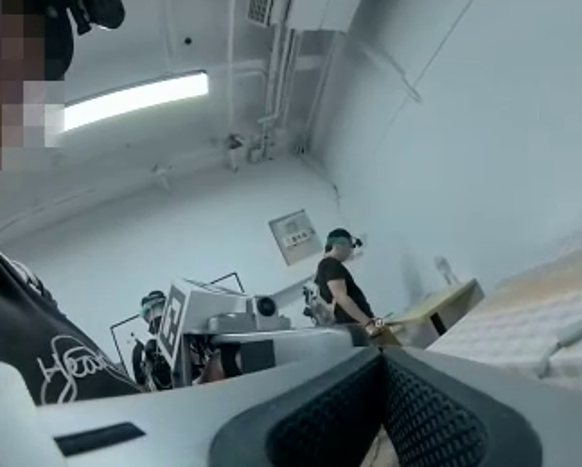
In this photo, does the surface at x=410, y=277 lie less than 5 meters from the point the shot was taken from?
Yes.
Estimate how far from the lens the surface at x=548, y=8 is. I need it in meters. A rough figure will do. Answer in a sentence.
Seen from the camera, the surface at x=548, y=8 lies at a depth of 0.6 meters.
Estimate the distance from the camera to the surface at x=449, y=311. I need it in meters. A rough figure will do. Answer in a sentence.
The z-distance from the camera to the surface at x=449, y=311 is 1.9 meters.
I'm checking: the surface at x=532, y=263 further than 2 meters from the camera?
No.
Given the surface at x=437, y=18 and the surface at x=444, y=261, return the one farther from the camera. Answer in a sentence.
Comparing the surface at x=444, y=261 and the surface at x=437, y=18, the more distant object is the surface at x=444, y=261.
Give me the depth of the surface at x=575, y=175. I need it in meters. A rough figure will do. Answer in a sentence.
The camera is separated from the surface at x=575, y=175 by 0.8 meters.
